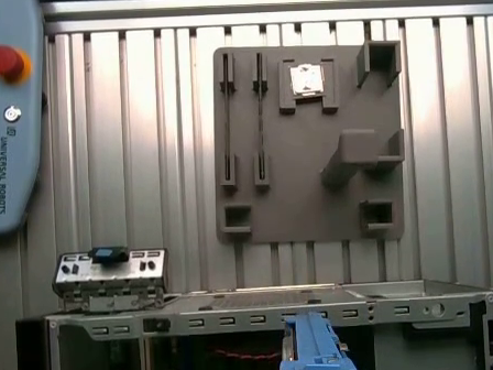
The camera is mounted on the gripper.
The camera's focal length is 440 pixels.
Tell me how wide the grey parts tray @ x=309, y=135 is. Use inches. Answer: About 7.9 in across.
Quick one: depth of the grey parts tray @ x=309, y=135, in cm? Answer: Approximately 48.2 cm.
